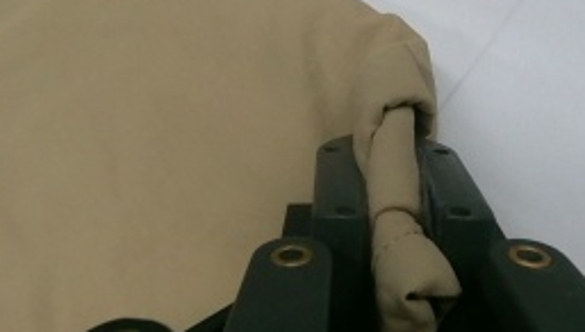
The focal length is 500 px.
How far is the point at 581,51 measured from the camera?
0.456 feet

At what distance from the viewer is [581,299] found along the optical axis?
0.059m

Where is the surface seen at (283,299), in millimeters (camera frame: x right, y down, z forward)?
(-1, 17, 64)

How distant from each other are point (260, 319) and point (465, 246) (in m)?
0.035

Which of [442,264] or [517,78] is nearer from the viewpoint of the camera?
[442,264]

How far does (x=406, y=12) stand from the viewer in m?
0.157

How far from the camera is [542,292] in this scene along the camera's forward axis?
6.1cm

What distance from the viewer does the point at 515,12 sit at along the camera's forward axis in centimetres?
15.0

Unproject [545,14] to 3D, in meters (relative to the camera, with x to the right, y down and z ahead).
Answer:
(0.080, -0.048, 0.148)

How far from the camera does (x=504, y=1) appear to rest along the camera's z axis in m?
0.154

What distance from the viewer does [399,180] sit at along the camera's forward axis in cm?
8.7

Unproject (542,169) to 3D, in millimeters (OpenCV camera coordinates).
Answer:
(65, 1, 122)

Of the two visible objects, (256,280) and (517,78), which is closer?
(256,280)

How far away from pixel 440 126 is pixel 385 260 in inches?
2.74

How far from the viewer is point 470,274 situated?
75 mm

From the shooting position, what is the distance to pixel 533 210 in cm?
11.7

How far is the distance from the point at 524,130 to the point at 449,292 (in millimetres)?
77

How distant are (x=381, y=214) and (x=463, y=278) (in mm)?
17

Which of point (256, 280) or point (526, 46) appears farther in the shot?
point (526, 46)

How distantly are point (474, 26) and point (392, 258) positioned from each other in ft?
0.344
